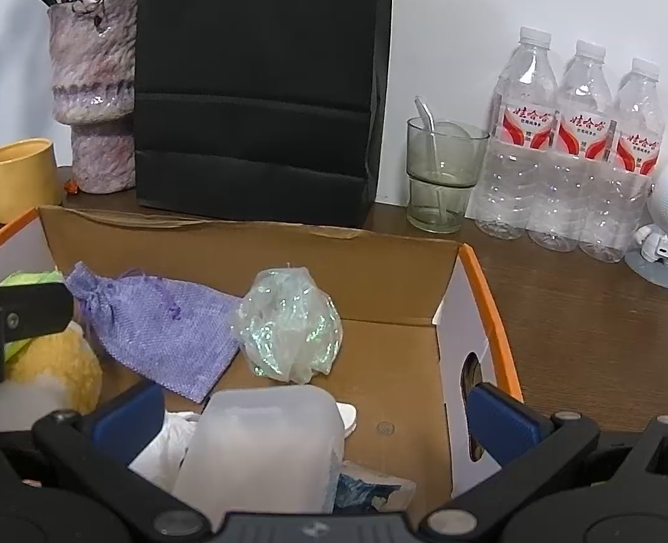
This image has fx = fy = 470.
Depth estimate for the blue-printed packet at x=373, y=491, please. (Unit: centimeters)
The photo places the blue-printed packet at x=373, y=491 at a depth of 19.7 cm.
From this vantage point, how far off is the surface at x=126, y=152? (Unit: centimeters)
The depth of the surface at x=126, y=152 is 51.6 cm.
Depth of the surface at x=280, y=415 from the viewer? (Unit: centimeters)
The surface at x=280, y=415 lies at roughly 19.5 cm from the camera.
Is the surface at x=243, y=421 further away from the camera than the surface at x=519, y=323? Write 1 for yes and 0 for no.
0
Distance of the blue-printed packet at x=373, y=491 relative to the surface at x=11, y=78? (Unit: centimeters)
The blue-printed packet at x=373, y=491 lies at a distance from the surface at x=11, y=78 of about 81.0 cm.
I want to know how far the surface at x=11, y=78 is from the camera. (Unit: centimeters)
The camera sees the surface at x=11, y=78 at a depth of 59.9 cm.
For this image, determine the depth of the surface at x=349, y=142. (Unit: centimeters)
The estimated depth of the surface at x=349, y=142 from the camera is 41.3 cm.
